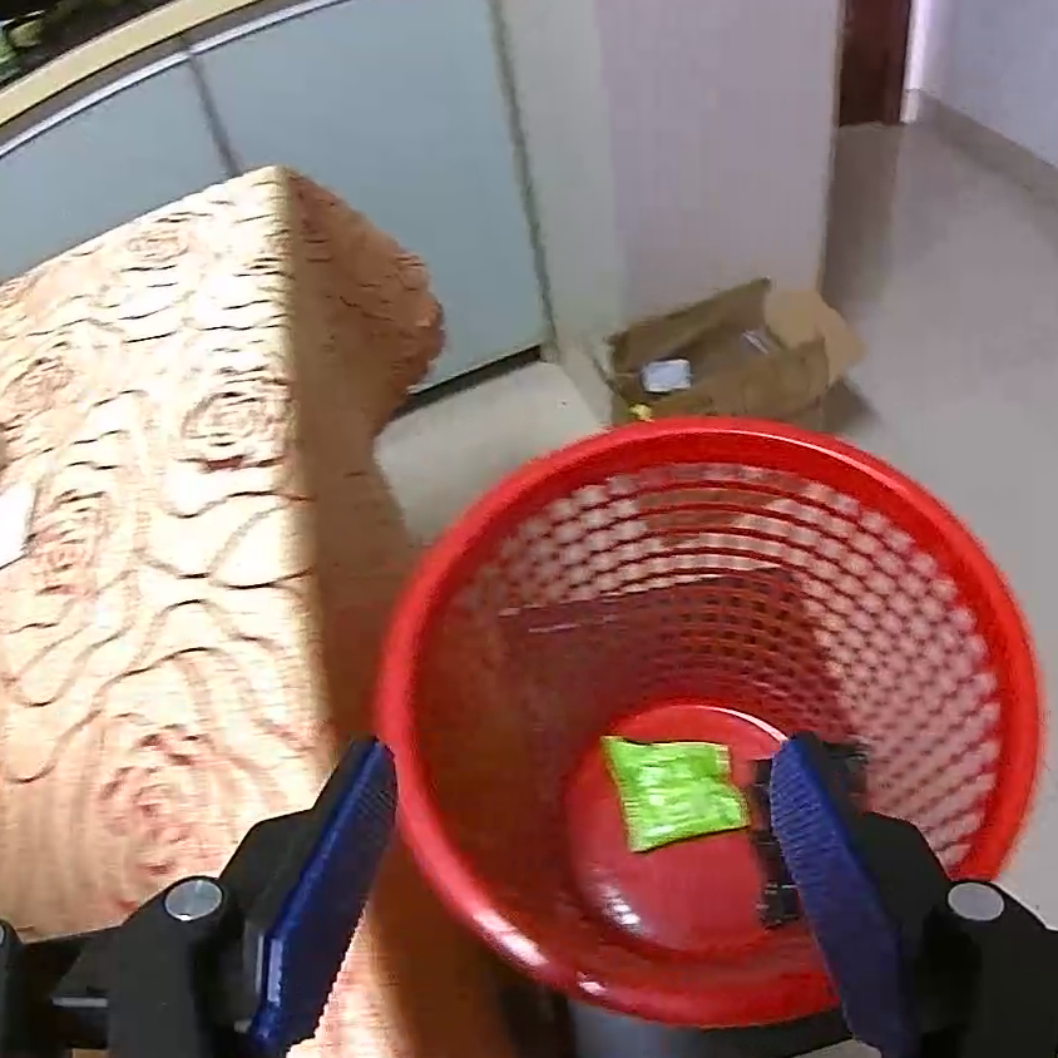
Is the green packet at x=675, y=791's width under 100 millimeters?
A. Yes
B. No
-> A.
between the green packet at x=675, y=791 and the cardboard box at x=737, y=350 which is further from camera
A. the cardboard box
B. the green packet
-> A.
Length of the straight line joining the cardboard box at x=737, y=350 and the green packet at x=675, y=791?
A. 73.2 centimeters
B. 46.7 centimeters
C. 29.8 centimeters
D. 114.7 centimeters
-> A.
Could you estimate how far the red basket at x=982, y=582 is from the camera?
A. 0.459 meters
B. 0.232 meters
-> B.
